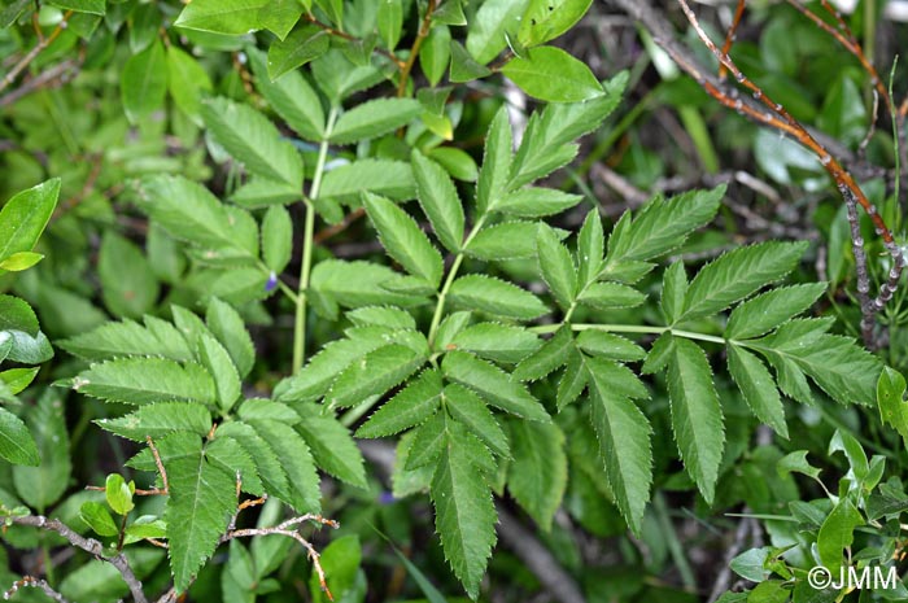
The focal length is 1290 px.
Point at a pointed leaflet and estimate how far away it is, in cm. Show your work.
Position in the image: (621, 445)
Edge pixels: (597, 358), (638, 532)
Apparent size = sqrt((638 - 597)^2 + (532 - 358)^2) = 179 px
True size: about 6.0 cm
Distance from the camera = focal length * true size / apparent size = 1290 * 6.0 / 179 = 43.2 cm
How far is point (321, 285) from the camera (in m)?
0.511
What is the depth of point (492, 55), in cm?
47.8
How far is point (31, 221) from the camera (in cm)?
42.2
